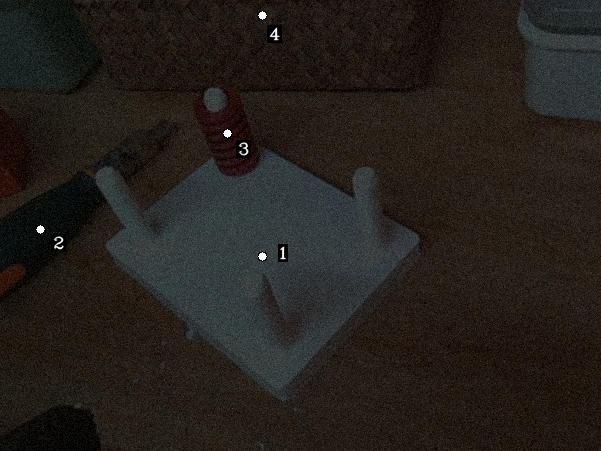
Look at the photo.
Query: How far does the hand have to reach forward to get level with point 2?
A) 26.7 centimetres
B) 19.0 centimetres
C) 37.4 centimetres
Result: A
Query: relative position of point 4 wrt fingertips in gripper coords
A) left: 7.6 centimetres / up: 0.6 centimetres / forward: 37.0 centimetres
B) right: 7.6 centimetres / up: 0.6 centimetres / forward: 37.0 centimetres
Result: A
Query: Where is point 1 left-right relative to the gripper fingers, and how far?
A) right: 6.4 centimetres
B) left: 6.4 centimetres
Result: B
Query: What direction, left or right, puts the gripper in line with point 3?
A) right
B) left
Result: B
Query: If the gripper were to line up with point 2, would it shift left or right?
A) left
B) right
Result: A
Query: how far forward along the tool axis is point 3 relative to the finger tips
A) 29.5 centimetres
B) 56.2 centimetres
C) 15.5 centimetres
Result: A
